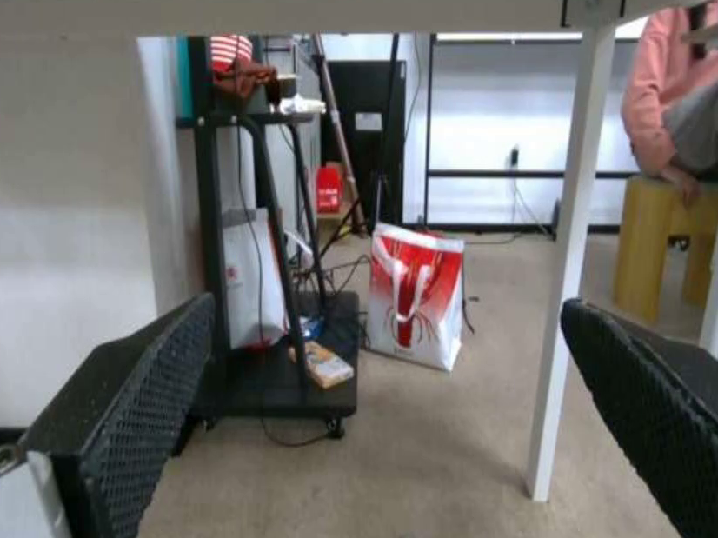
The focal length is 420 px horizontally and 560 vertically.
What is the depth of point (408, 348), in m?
1.328
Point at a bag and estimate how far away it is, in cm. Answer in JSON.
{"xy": [414, 325], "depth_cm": 129.0}
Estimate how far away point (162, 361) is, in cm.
8.6
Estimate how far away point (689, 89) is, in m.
1.465
